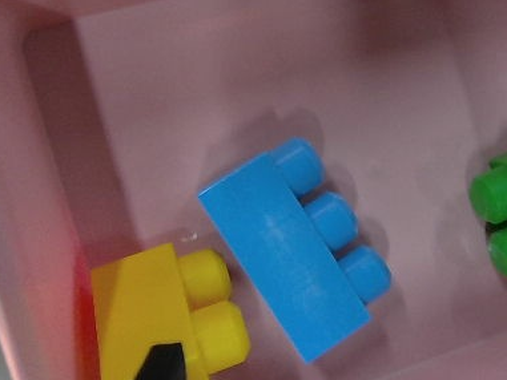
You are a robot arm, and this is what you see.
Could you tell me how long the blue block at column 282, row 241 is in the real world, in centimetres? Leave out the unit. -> 9.4
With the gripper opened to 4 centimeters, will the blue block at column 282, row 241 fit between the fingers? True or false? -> False.
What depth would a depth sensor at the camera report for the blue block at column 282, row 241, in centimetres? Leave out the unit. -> 28.3
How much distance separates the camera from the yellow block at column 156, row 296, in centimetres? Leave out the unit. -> 27.9
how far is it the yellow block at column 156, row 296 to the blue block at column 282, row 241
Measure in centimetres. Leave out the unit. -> 6.2
